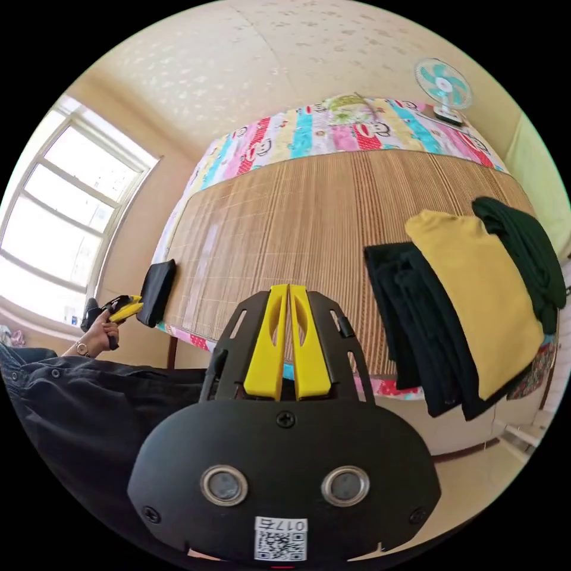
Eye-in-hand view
Need depth of pixel (417, 276) from the camera.
A) 21.6 centimetres
B) 33.5 centimetres
A
Distance of pixel (416, 253) from camera < 50 centimetres?
A) Yes
B) No
A
